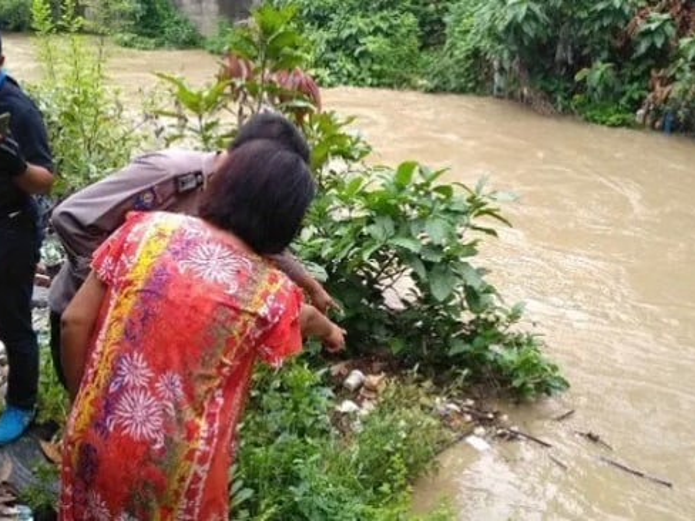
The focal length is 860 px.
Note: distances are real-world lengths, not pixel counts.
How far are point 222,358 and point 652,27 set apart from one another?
1079 centimetres

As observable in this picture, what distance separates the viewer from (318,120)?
402cm

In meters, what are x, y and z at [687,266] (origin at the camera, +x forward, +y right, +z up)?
(6.69, 2.64, -0.05)

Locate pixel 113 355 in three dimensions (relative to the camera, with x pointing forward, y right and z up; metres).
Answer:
(1.68, -0.46, -0.18)

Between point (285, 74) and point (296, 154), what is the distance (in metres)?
2.40

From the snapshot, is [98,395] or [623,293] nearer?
[98,395]

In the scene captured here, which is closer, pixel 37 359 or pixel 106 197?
pixel 106 197

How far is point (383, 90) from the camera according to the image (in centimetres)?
1341

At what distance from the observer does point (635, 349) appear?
5267mm

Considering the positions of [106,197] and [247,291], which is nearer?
[247,291]

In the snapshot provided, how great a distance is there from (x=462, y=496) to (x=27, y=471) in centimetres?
181

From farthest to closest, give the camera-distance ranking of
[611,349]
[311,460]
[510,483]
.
1. [611,349]
2. [510,483]
3. [311,460]

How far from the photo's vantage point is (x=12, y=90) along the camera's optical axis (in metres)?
2.61

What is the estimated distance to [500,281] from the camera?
6.26 m

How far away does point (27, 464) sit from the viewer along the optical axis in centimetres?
289

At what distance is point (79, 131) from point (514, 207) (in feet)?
14.3

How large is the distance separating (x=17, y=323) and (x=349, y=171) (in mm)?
2226

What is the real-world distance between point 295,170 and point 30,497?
5.30 feet

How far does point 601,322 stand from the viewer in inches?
223

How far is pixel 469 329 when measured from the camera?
15.0 ft

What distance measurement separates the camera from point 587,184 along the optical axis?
28.8ft

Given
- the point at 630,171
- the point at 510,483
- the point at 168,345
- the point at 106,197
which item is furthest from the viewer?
the point at 630,171

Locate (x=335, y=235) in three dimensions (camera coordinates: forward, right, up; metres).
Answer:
(4.29, -0.06, 0.12)
